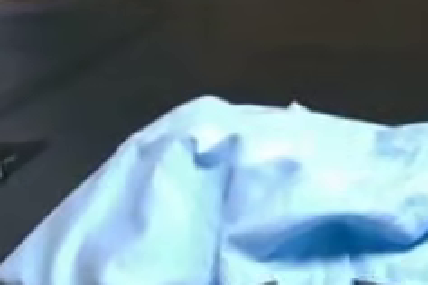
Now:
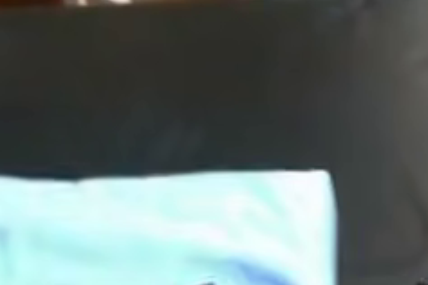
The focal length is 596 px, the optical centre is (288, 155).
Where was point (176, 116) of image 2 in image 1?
out of view
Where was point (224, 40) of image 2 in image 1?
out of view
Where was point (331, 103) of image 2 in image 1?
out of view
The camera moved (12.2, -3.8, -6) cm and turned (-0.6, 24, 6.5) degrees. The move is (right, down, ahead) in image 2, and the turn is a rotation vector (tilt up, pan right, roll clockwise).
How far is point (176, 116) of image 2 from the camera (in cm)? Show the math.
In image 1: out of view, so can't triangulate
Depth ≈ 46.5 cm
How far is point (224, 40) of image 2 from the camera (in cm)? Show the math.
In image 1: out of view, so can't triangulate
Depth ≈ 55.4 cm
